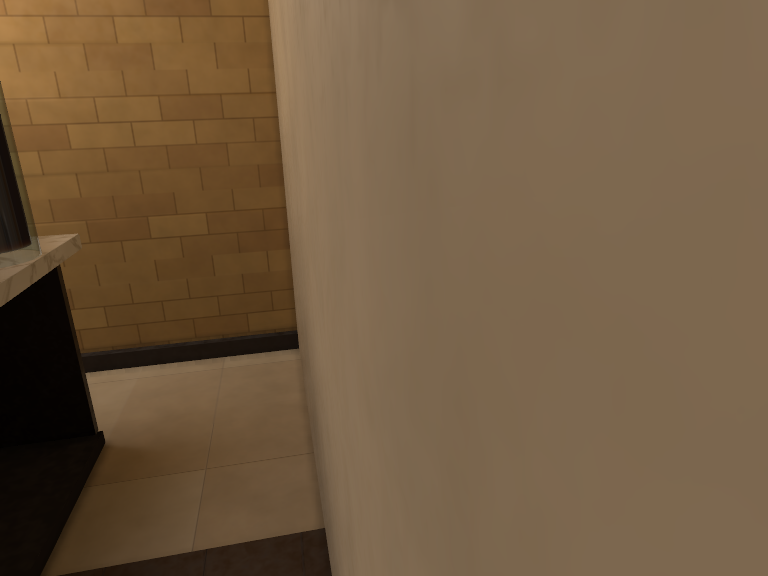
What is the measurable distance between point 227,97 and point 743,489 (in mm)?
2958

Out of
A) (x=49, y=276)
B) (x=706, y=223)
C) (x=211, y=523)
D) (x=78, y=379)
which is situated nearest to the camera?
(x=706, y=223)

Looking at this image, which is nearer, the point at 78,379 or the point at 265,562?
the point at 265,562

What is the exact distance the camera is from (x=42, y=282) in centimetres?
203.1

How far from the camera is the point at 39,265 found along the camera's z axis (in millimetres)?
1725

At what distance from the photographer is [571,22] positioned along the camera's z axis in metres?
0.111

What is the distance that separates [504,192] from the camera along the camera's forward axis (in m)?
0.152

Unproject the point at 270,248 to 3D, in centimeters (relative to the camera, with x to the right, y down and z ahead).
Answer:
(-64.3, -22.4, 300.6)

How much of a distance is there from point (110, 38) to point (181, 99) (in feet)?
1.314

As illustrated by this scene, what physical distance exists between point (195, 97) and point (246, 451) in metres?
1.760

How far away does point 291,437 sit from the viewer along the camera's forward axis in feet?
7.558

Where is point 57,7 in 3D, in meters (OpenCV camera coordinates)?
(-1.515, -1.301, 2.461)

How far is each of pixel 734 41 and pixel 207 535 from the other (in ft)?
6.615

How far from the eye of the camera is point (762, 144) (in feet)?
0.233

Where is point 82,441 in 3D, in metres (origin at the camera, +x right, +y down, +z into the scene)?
(-1.261, 0.642, 2.218)

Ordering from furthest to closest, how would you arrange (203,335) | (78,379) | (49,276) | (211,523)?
(203,335) → (78,379) → (49,276) → (211,523)

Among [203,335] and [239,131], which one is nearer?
[239,131]

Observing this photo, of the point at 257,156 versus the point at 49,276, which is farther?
the point at 257,156

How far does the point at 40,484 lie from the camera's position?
1.963 meters

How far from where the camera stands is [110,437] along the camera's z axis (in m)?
2.346

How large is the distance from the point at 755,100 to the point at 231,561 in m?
1.879

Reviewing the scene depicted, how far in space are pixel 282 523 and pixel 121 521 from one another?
22.43 inches

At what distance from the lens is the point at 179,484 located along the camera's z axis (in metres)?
2.031
